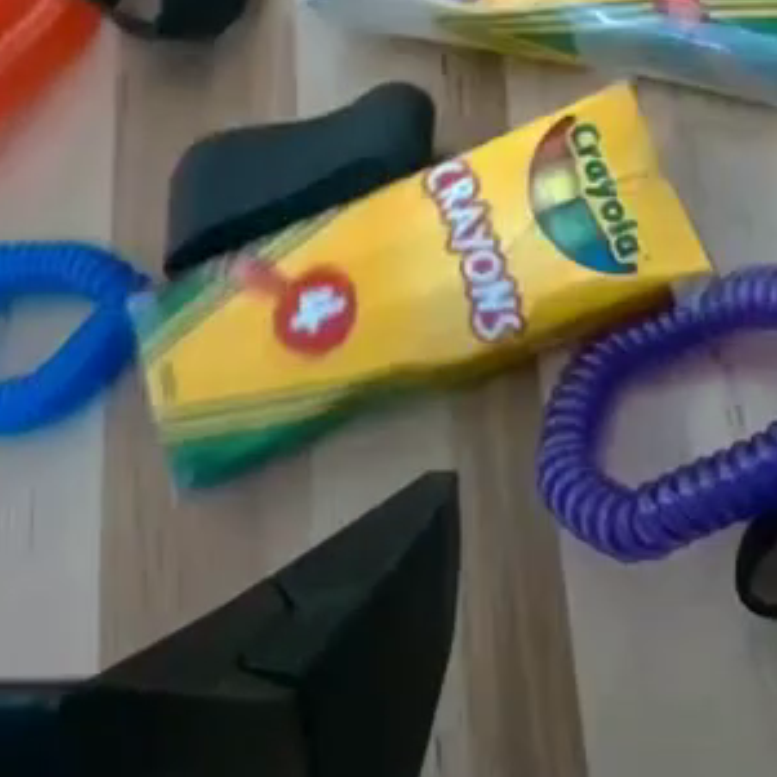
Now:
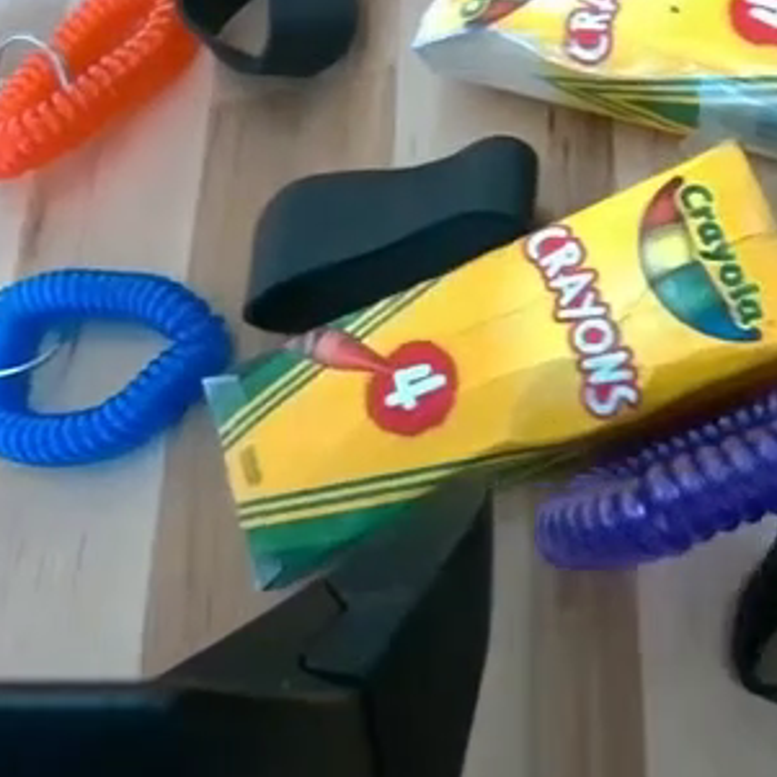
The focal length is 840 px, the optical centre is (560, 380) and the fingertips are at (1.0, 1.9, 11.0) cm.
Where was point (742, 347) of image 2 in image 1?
[619, 279]
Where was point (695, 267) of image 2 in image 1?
[580, 203]
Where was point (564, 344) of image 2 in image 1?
[455, 273]
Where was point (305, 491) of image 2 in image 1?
[220, 408]
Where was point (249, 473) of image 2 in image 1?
[167, 388]
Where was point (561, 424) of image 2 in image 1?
[452, 347]
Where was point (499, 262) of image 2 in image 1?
[400, 193]
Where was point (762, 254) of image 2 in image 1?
[643, 191]
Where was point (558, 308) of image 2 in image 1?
[452, 239]
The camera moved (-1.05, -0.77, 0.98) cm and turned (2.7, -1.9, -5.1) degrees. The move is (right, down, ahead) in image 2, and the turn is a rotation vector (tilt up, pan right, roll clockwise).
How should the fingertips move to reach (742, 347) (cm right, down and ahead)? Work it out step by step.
Same point in image 1: (619, 279)
Lens distortion: small
Corrected for the turn = (619, 279) rotated by (-2.7, 1.9, 5.1) degrees = (654, 326)
Parallax in x = 654 - 742 = -88 px
Pixels from centre = 654 - 560 = 94 px
Depth = (focal length × move right - pixels from centre × move ahead) / parallax = (840 × (-1.05) - 94 × 0.98) / (-88) = (-882 - 92.12) / (-88) = -974.12 / (-88) = 11.1 cm
Right of the camera = (x - centre x) × depth / focal length = (742 - 560) × 11.1 / 840 = 2.4 cm
Down from the camera = (y - centre y) × depth / focal length = (347 - 380) × 11.1 / 840 = -0.4 cm
From the fingertips = (right, down, depth) - fingertips = (2.4, -0.4, 11.1) - (1.0, 1.9, 11.0) = (1.4, -2.3, 0.1) cm
Between the fingers? no
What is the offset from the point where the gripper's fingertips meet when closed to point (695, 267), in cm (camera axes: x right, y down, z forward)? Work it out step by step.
Same point in image 1: (580, 203)
Lens distortion: small
Corrected for the turn = (580, 203) rotated by (-2.7, 1.9, 5.1) degrees = (621, 247)
Parallax in x = 621 - 695 = -74 px
Pixels from centre = 621 - 560 = 61 px
Depth = (focal length × move right - pixels from centre × move ahead) / parallax = (840 × (-1.05) - 61 × 0.98) / (-74) = (-882 - 59.78) / (-74) = -941.78 / (-74) = 12.7 cm
Right of the camera = (x - centre x) × depth / focal length = (695 - 560) × 12.7 / 840 = 2.0 cm
Down from the camera = (y - centre y) × depth / focal length = (267 - 380) × 12.7 / 840 = -1.7 cm
From the fingertips = (right, down, depth) - fingertips = (2.0, -1.7, 12.7) - (1.0, 1.9, 11.0) = (1.0, -3.6, 1.7) cm
Between the fingers? no
